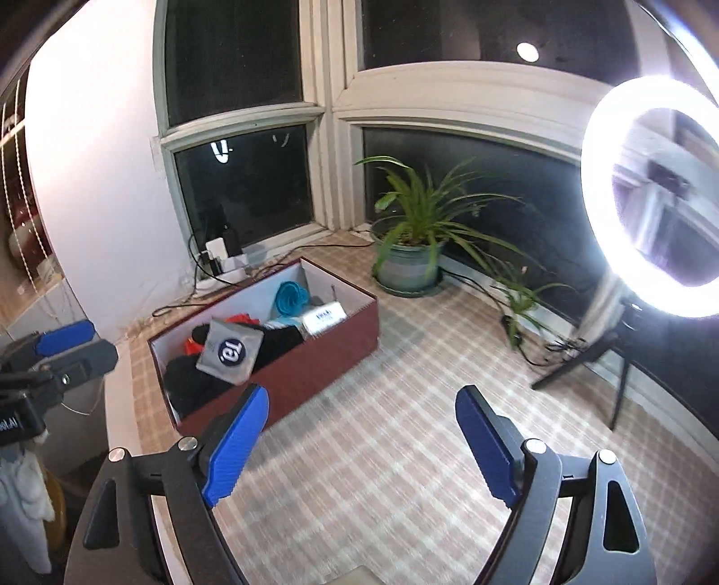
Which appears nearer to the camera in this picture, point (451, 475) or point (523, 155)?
point (451, 475)

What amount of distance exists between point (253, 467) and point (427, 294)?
0.44m

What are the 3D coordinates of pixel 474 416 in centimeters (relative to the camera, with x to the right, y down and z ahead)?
(4.2, 3.8, 9.1)

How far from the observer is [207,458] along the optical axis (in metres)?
0.07

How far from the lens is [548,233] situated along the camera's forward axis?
15.69 inches

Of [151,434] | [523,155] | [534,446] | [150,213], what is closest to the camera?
[534,446]

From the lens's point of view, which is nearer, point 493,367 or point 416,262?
point 493,367

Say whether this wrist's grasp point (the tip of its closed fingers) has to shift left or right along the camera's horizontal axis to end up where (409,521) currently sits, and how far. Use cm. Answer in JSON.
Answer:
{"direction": "right", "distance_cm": 5.2}

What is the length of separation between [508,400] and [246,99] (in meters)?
0.81

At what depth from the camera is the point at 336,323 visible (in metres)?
0.34

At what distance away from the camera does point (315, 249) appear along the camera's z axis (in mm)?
717

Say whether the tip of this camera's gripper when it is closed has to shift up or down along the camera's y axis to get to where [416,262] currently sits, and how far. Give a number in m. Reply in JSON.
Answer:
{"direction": "up", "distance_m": 0.128}

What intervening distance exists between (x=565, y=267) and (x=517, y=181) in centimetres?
17.6

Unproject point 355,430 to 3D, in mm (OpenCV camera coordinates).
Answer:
(-7, 151, 335)

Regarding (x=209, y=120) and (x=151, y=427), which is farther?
(x=209, y=120)

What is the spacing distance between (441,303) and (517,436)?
0.47 metres

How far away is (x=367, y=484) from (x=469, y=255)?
19.50 inches

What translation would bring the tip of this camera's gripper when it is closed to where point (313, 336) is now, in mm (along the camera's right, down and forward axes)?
(-58, -8, 197)

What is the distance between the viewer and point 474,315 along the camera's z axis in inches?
19.58

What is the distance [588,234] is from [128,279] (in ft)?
2.94

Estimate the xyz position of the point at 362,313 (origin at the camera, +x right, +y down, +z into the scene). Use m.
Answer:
(0.002, 0.001, 0.368)

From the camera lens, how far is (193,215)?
1.793 ft

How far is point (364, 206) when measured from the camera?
75.9 cm

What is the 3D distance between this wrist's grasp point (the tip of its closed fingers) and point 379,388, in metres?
0.27

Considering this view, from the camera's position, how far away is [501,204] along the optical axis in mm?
447

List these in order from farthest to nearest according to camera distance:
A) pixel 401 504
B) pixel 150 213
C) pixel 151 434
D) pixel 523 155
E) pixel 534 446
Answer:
pixel 150 213, pixel 523 155, pixel 151 434, pixel 401 504, pixel 534 446

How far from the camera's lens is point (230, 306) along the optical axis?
0.42 m
